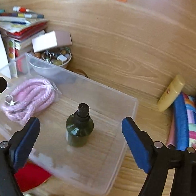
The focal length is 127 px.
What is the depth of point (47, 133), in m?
0.217
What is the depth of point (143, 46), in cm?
25.2
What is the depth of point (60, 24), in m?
0.301
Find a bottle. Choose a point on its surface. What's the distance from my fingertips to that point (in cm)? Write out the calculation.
Where the fingertips would meet: pixel (81, 121), depth ≈ 12.9 cm
Bottle: pixel (80, 126), depth ≈ 16.4 cm
Forward = object depth - fingertip depth = 16.4 - 12.9 = 3.5 cm
Right of the fingertips ≈ -0.2 cm
Down from the fingertips ≈ 1.6 cm
Straight-line distance = √(forward² + right² + down²) = √(3.5² + (-0.2)² + 1.6²) = 3.9 cm
